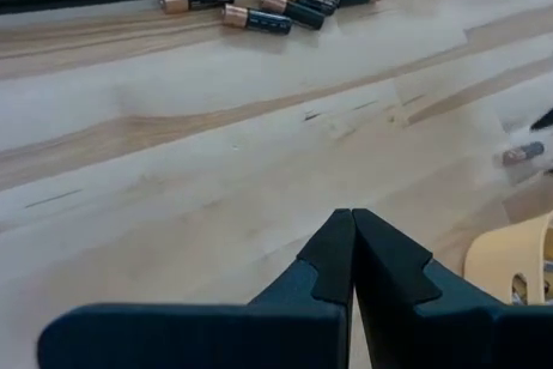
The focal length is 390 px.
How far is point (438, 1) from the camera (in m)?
0.380
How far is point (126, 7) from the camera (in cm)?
24.4
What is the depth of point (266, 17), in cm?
27.4
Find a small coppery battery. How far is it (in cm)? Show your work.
Position in the image: (239, 17)
Edges: (223, 14), (290, 27)
Size in pixels = √((290 - 223)² + (27 - 14)²) = 68 px
True size ≈ 4.8 cm
Distance from the camera = focal length · true size / size in pixels = 390 · 4.8 / 68 = 27.5 cm
